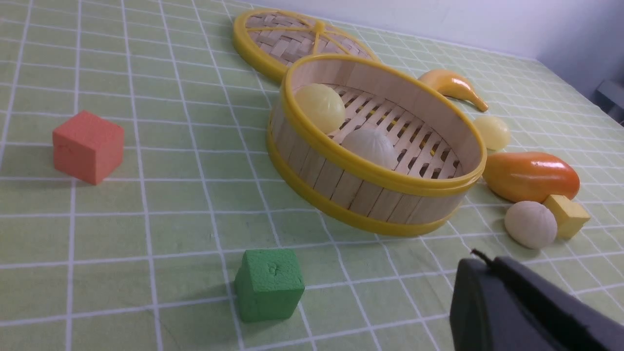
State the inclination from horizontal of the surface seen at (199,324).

0°.

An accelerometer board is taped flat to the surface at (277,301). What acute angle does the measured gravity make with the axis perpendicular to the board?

88°.

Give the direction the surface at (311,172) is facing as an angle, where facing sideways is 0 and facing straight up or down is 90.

1°.

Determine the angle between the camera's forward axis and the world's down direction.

54°.

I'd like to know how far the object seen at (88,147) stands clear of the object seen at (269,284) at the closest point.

125 millimetres.

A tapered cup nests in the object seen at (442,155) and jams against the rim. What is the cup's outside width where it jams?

220 millimetres.

